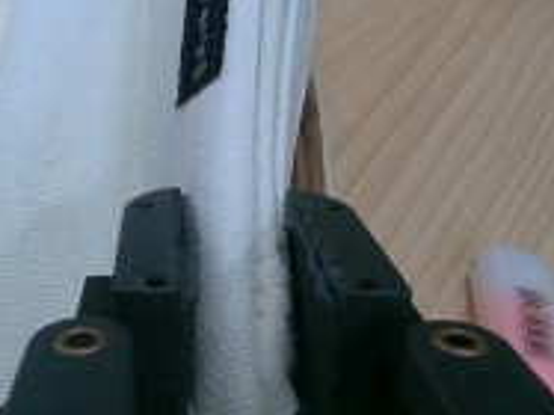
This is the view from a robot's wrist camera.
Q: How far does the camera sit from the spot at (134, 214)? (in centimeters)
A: 10.2 cm
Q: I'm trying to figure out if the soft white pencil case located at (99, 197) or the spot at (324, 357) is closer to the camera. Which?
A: the spot at (324, 357)
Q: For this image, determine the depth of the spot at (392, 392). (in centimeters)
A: 8.4 cm
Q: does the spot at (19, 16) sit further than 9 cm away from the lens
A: yes
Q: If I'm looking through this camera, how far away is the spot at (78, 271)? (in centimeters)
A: 16.2 cm
